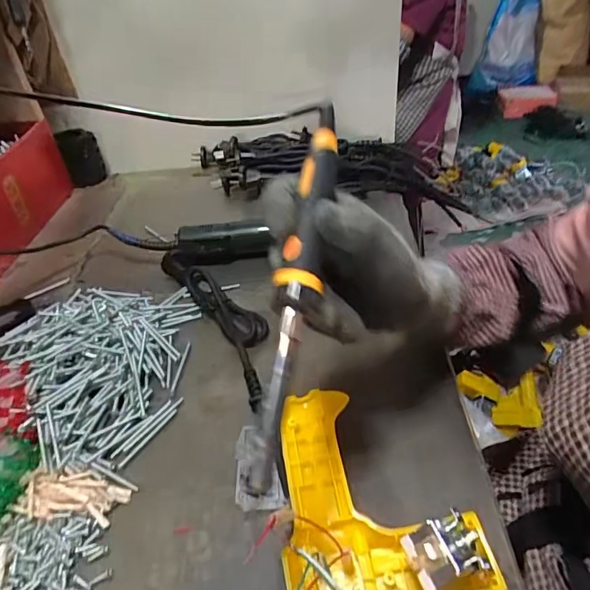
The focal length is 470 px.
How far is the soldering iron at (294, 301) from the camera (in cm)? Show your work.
Edge pixels: (317, 106), (268, 491)
Physical span parallel to the image plane ≈ 20.2 cm
Apparent span = √((317 - 268)² + (491 - 106)²) = 388 px
Depth = focal length × physical span / apparent span = 470 × 20.2 / 388 = 24.5 cm
